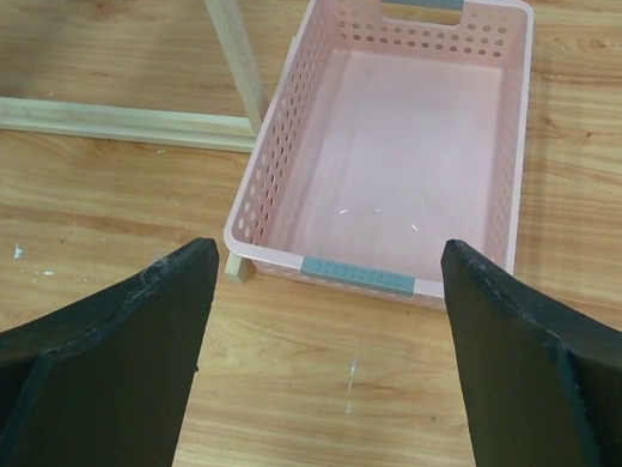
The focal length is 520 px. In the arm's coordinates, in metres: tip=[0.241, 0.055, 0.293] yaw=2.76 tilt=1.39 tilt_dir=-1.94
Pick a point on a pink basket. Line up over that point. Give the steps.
Pink basket: pixel (384, 174)
Spot straight below the gripper: (367, 396)
Offset right in the picture ≈ 0.019 m
Offset up in the picture ≈ 0.197 m
Picture right, in the arm's axes = (cos(yaw), sin(yaw)) = (cos(2.76), sin(2.76)) = (-0.928, 0.372)
Picture up, in the arm's axes = (-sin(yaw), cos(yaw)) = (-0.372, -0.928)
Move = offset right × picture right + offset up × picture up = 0.019 × (-0.928, 0.372) + 0.197 × (-0.372, -0.928) = (-0.091, -0.176) m
Target = tip + move = (0.241, 0.055) + (-0.091, -0.176) = (0.150, -0.121) m
Length of the move = √((-0.091)² + (-0.176)²) = 0.198 m
Lined up to begin with (within 0.02 m)? 0.198 ≥ 0.02, so no
